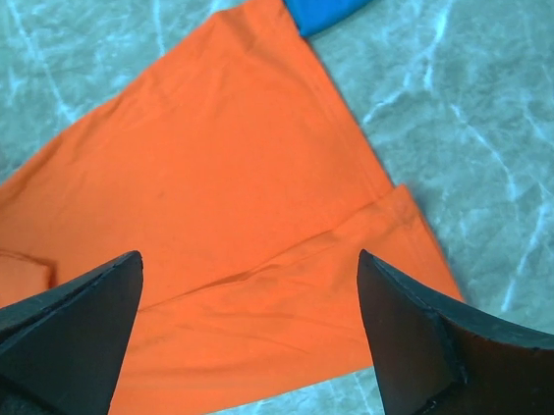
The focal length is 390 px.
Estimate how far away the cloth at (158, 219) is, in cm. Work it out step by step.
Physical size ≈ 32.0 cm
Edge pixels: (106, 103), (242, 403)
Size in pixels = √((242 - 106)² + (403 - 103)²) = 329 px
Distance = focal length · physical size / size in pixels = 390 · 32.0 / 329 = 37.9 cm
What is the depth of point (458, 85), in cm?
29.5
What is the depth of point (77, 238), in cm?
40.2
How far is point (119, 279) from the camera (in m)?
0.126
